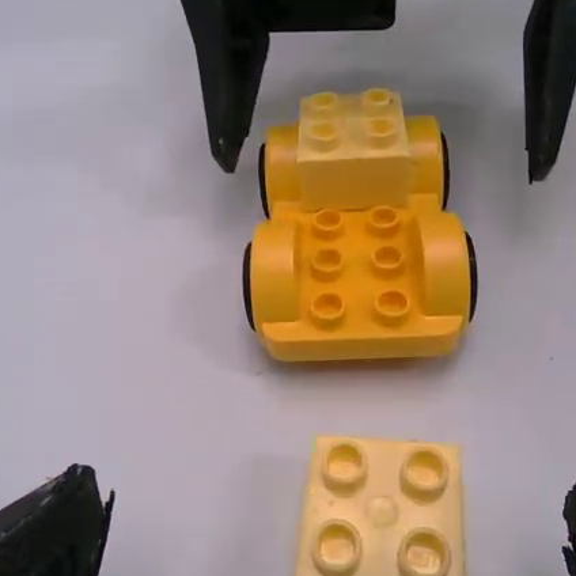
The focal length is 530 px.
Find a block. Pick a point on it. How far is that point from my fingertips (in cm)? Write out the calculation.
Where the fingertips would meet: at (330, 497), depth ≈ 9.5 cm
Block: at (381, 548), depth ≈ 10.1 cm
Ahead = object depth - fingertip depth = 10.1 - 9.5 = 0.6 cm
Right of the fingertips ≈ 1.0 cm
Down from the fingertips ≈ 1.2 cm
Total distance = √(ahead² + right² + down²) = √(0.6² + 1.0² + 1.2²) = 1.7 cm
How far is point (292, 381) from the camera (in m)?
0.149
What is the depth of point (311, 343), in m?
0.135
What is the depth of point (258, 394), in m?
0.147
